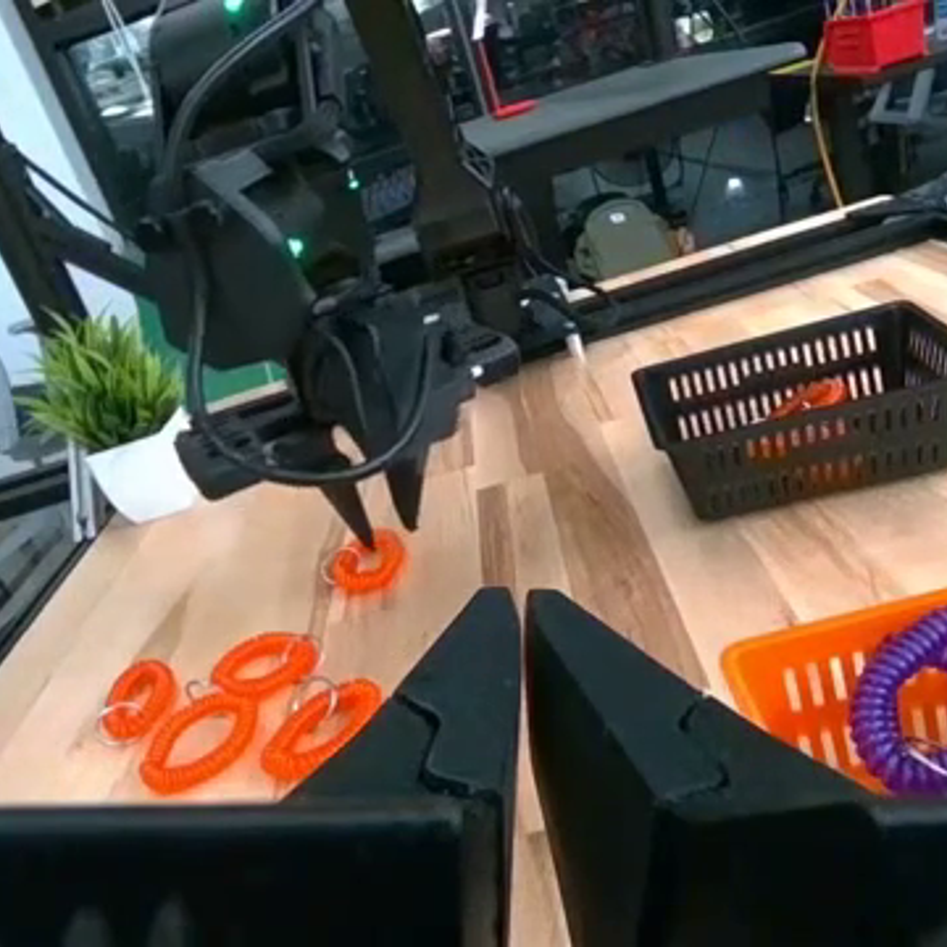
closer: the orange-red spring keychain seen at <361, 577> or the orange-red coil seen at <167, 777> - the orange-red coil
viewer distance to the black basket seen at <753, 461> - 0.411 m
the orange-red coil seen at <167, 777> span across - 0.059 m
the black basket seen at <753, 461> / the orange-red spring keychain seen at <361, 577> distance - 0.221 m
